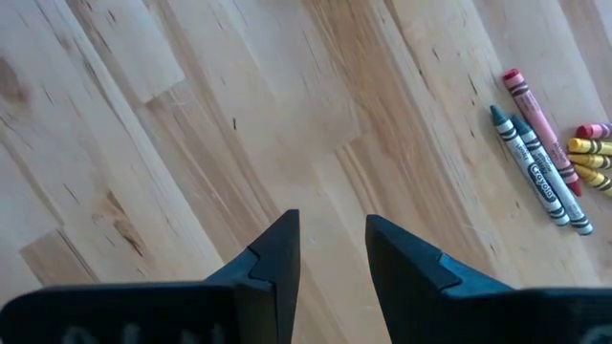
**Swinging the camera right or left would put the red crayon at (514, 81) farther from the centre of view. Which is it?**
Left

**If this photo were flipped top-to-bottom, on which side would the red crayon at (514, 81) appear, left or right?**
Right

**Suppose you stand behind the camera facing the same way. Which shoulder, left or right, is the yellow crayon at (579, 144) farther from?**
Left

